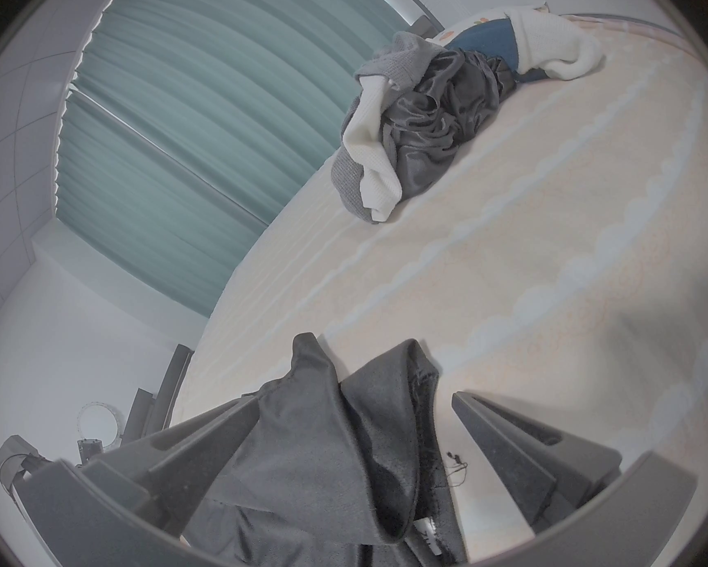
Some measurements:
how about the point at (477, 332), is it farther than 4 cm from the camera yes
What's nearer the camera in this picture, the point at (194, 314) or the point at (167, 243)? point at (167, 243)
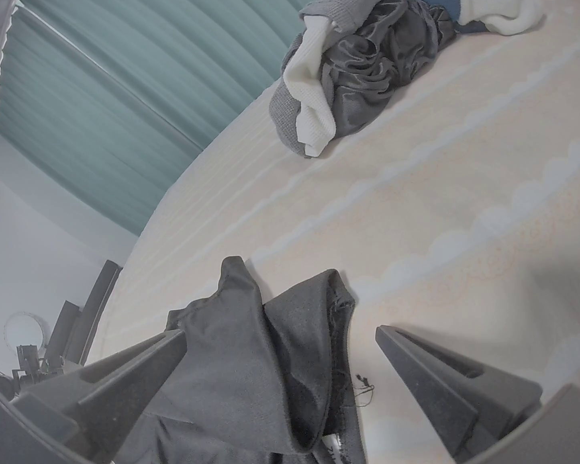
how about the point at (369, 160), is it farther than 30 cm from the camera no
What's nearer the camera in this picture, the point at (119, 239) or the point at (212, 415)? point at (212, 415)
